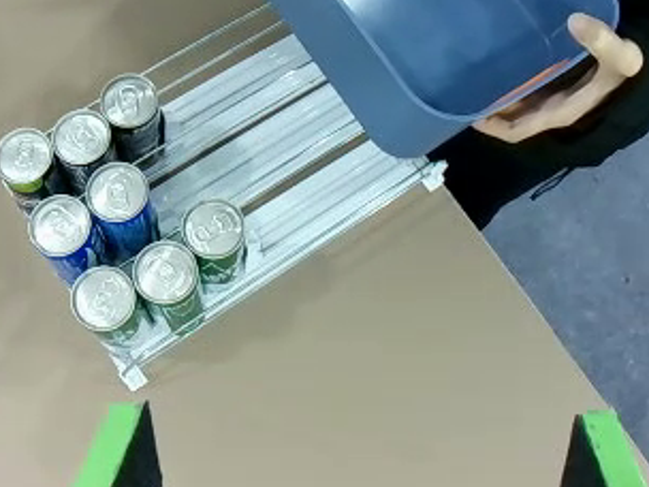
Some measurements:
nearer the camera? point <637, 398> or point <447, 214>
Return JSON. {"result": "point <447, 214>"}
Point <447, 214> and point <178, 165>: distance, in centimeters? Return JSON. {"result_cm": 28.1}
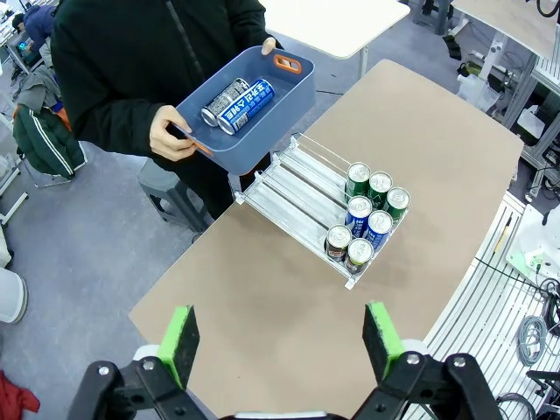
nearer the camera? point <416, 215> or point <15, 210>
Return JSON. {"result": "point <416, 215>"}
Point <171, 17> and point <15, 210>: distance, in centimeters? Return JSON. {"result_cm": 260.2}
